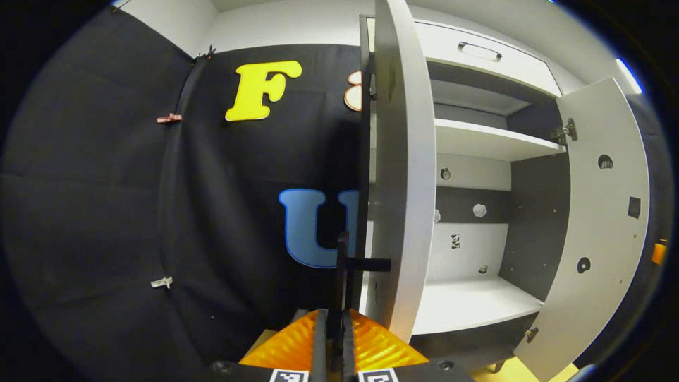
Taking the door handle near (343,281) as the reference, how far behind it is pixel (257,257) in depth?
=> 55 cm.
Taking pixel (256,368) as the reference, how far behind it is pixel (225,192) in depth?
=> 62 cm.
Taking pixel (414,270) as the reference, how far behind it is pixel (319,263) in depth?
=> 60 cm.
